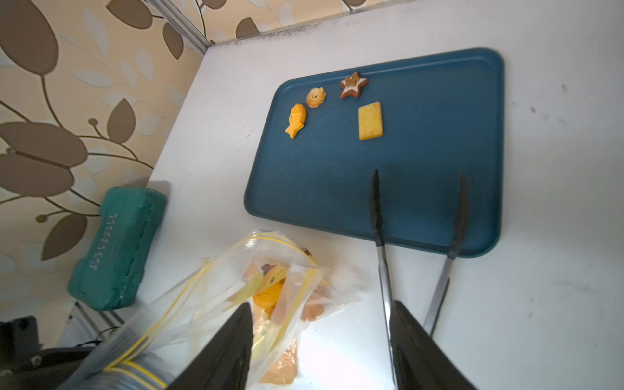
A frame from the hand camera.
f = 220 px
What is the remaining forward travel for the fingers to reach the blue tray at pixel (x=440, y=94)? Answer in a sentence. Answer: In the gripper's forward direction, the gap from the tips to the blue tray at pixel (x=440, y=94) measures 276 millimeters.
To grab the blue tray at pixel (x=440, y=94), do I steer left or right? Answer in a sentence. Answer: The blue tray at pixel (x=440, y=94) lies to the gripper's right.
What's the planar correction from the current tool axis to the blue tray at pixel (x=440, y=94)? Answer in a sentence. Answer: To center the blue tray at pixel (x=440, y=94) on the tool axis, the gripper moves 174 millimeters to the right and 64 millimeters up.
